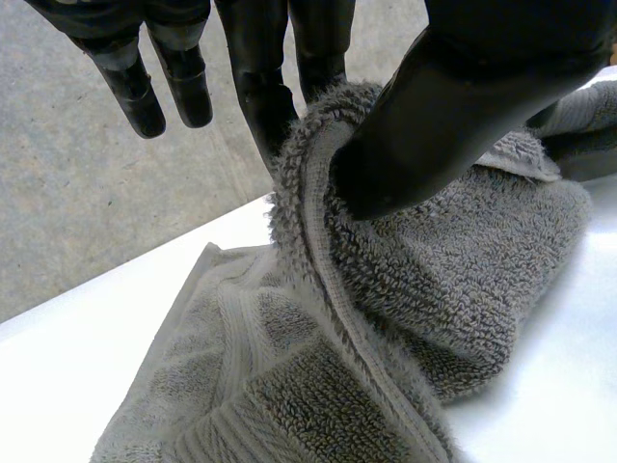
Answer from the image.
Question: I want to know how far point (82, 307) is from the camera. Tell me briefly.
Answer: That's 49.4 centimetres.

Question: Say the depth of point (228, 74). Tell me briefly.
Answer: The camera is 66.8 centimetres from point (228, 74).

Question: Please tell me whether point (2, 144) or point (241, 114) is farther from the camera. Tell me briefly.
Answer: Point (241, 114) is more distant.

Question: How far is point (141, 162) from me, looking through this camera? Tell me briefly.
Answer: The camera is 62.7 centimetres from point (141, 162).

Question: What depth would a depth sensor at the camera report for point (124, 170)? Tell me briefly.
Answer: It's about 61.7 centimetres away.

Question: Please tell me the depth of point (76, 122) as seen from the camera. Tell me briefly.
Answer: I'd say 57.7 centimetres.

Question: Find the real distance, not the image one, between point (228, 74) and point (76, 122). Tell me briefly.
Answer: Around 25.8 centimetres, point to point.

